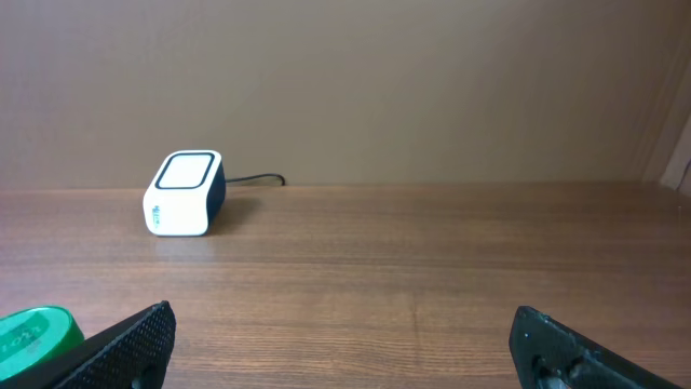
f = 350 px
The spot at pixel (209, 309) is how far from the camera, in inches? The estimated depth of the spot at pixel (209, 309) from the camera is 14.1 inches.
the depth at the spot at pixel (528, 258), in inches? The spot at pixel (528, 258) appears at a camera distance of 16.7 inches.
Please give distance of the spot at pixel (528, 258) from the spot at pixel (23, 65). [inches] Going straight from the spot at pixel (528, 258) to the spot at pixel (23, 65) covers 31.7 inches.
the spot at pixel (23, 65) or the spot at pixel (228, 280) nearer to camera Of the spot at pixel (23, 65) and the spot at pixel (228, 280), the camera is closer to the spot at pixel (228, 280).
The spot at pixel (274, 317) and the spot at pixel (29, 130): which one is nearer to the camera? Between the spot at pixel (274, 317) and the spot at pixel (29, 130), the one closer to the camera is the spot at pixel (274, 317).
